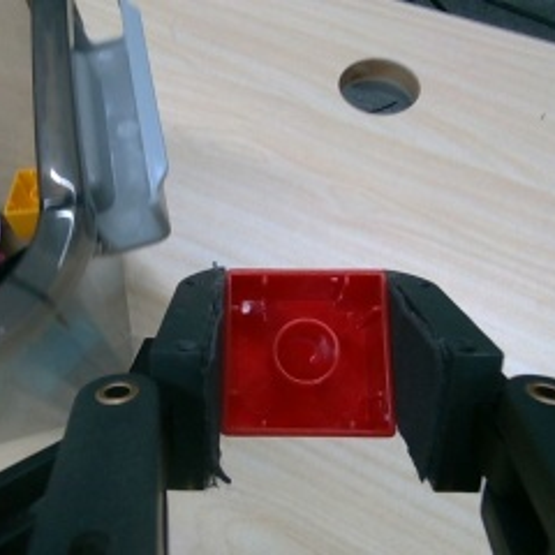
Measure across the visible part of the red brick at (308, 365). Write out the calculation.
Actual size ≈ 3.0 cm
Endpoints: (308, 271), (308, 435)
Size in pixels = 435 - 271 = 164 px
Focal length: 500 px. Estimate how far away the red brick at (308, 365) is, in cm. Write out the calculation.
Depth = focal length × actual size / size in pixels = 500 × 3.0 / 164 = 9.1 cm
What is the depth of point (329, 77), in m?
0.317
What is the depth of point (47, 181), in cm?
12.1
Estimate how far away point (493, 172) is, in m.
0.278
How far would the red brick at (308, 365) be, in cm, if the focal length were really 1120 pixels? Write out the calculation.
Depth = focal length × actual size / size in pixels = 1120 × 3.0 / 164 = 20.5 cm
